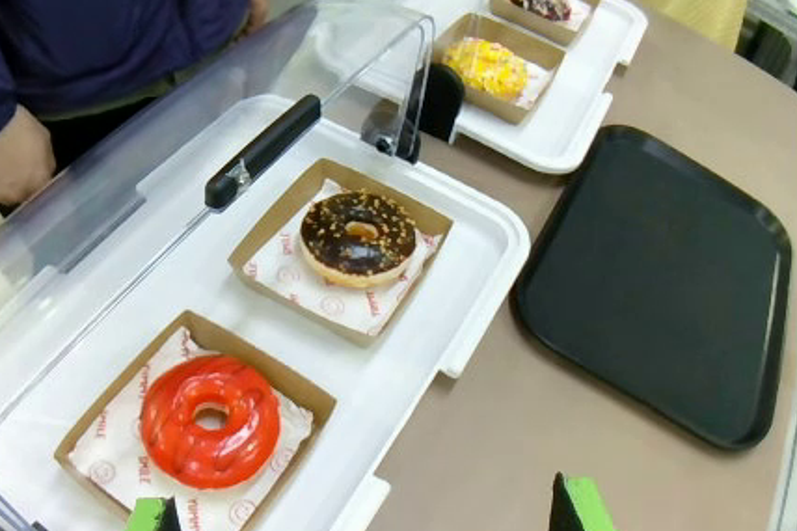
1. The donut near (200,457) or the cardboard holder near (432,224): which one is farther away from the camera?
cardboard holder
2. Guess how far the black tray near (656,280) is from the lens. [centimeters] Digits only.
58
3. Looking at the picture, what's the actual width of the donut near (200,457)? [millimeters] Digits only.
89
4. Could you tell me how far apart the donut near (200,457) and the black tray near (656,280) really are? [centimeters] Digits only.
45
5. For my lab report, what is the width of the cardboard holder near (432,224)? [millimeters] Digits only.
137
